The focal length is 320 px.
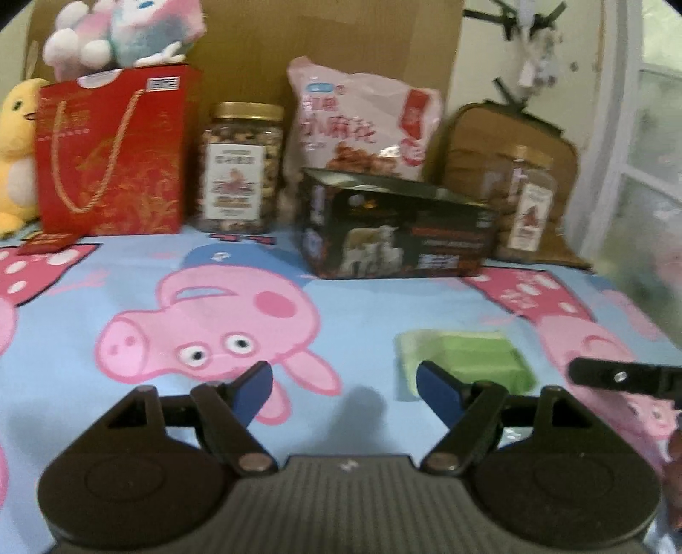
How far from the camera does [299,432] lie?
14.2 centimetres

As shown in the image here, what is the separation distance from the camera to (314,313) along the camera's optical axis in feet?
0.759

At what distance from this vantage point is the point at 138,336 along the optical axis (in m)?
0.166

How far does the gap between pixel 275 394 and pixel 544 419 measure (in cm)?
13.0

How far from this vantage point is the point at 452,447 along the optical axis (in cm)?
6.3

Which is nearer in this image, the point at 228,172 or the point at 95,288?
the point at 95,288

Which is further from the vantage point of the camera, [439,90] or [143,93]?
[439,90]

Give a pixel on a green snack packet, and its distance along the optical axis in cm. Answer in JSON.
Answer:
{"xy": [469, 357], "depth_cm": 18.0}

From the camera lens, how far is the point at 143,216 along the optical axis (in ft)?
0.976

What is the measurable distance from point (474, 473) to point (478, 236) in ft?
0.993

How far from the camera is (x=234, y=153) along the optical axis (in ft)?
0.984

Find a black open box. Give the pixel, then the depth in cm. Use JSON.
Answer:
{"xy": [397, 226], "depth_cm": 27.6}

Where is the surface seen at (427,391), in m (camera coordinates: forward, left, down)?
(0.120, -0.031, 0.039)

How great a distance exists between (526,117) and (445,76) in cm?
18.8

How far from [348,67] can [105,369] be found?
45.7cm

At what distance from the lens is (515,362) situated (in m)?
0.179

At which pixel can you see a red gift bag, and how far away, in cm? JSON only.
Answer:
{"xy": [111, 154], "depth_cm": 24.3}

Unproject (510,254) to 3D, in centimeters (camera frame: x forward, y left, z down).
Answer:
(40.9, -22.8, -5.5)

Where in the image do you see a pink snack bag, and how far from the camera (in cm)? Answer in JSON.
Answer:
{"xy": [362, 123], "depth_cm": 36.8}

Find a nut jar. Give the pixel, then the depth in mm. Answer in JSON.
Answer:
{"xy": [240, 174], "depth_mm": 312}

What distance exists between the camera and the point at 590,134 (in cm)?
50.7

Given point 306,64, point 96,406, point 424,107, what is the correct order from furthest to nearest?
point 424,107 → point 306,64 → point 96,406
